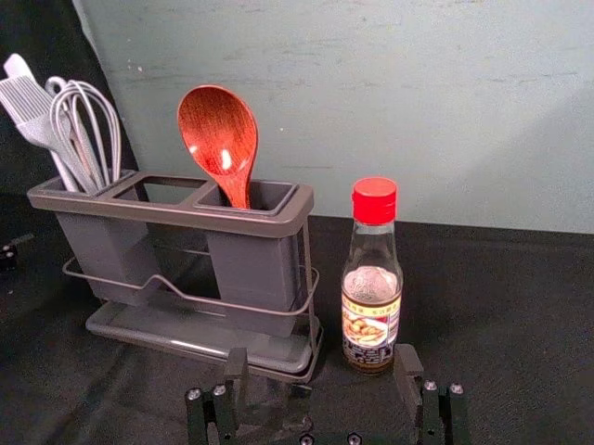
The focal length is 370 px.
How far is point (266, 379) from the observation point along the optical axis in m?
0.324

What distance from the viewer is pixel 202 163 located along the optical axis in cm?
28.6

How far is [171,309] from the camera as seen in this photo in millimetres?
396

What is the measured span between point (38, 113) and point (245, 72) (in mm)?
563

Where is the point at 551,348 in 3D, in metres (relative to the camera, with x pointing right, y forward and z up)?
(0.236, 0.335, -0.116)

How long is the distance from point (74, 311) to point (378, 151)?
2.102 feet

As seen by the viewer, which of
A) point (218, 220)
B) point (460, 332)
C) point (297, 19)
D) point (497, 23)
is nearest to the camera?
point (218, 220)

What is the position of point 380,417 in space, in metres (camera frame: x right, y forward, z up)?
(0.068, 0.292, -0.157)

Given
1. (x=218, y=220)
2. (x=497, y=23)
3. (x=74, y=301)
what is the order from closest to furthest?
(x=218, y=220) < (x=74, y=301) < (x=497, y=23)

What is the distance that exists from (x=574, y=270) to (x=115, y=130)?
500 millimetres

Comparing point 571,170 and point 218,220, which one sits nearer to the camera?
point 218,220

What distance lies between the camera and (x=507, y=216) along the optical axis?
2.682 ft

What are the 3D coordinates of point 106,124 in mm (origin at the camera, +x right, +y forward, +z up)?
(-462, 882, 240)

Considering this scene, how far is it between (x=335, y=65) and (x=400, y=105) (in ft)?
0.506

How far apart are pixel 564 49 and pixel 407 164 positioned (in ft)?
1.083

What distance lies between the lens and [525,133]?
2.348 ft

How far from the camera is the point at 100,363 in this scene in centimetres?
35.1

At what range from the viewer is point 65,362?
1.164ft

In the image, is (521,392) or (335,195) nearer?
(521,392)

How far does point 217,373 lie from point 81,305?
8.03 inches

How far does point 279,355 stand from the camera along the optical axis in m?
0.328

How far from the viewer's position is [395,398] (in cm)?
30.5
